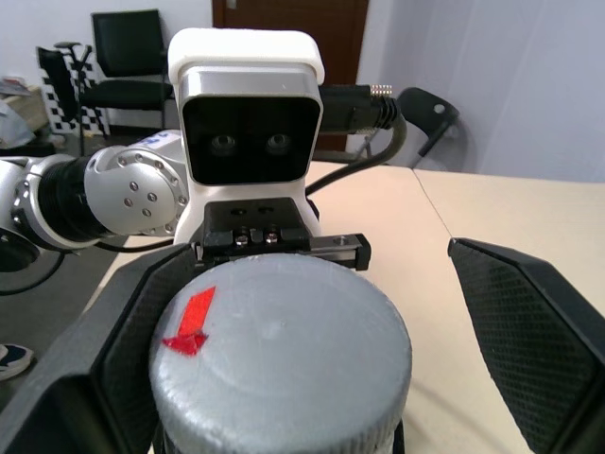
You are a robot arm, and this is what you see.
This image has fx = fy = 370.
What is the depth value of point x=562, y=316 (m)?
0.061 metres.
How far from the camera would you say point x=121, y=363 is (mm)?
Estimated at 57 millimetres.
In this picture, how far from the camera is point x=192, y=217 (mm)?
Point x=192, y=217 sits about 150 millimetres away.
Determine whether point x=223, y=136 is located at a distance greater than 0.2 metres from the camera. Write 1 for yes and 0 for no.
0
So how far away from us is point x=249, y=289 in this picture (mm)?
75 millimetres or so.
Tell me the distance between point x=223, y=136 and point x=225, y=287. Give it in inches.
About 2.5 inches.
